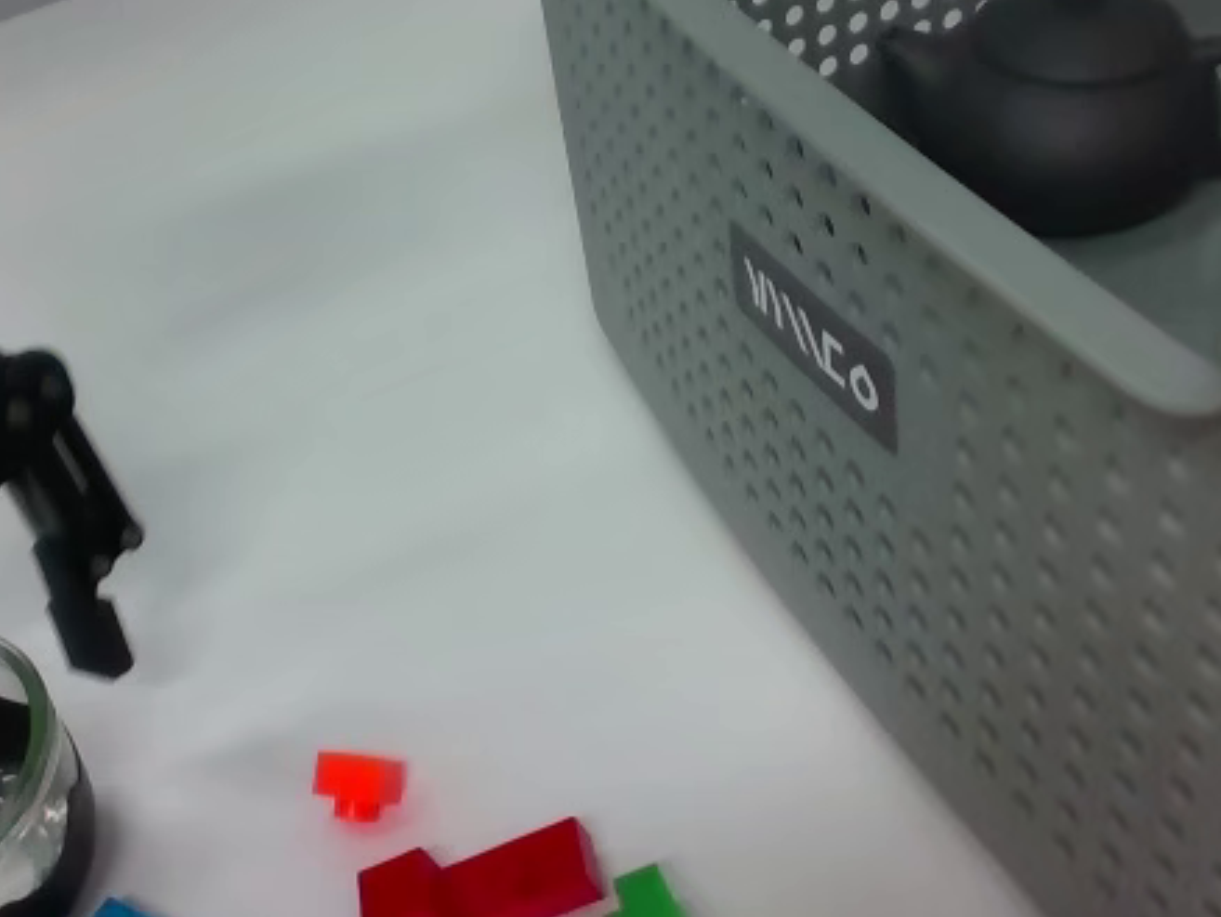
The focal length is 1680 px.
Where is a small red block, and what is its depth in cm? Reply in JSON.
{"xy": [422, 907], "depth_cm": 34.4}
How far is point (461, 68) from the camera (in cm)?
60.2
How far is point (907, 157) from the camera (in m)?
0.26
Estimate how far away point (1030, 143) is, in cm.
44.8
